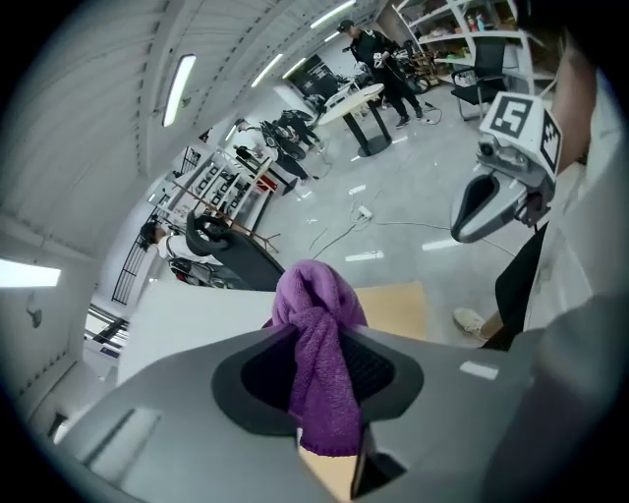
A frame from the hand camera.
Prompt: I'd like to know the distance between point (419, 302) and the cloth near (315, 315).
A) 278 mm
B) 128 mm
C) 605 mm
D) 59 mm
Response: A)

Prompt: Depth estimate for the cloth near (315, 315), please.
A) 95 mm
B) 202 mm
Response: A)

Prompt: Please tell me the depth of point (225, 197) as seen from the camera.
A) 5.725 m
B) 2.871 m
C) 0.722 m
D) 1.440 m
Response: B)

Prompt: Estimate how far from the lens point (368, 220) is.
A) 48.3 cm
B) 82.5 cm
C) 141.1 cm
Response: C)

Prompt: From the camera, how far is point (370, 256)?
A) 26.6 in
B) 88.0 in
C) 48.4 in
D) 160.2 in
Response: C)

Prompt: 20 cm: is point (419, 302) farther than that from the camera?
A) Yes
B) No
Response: A)

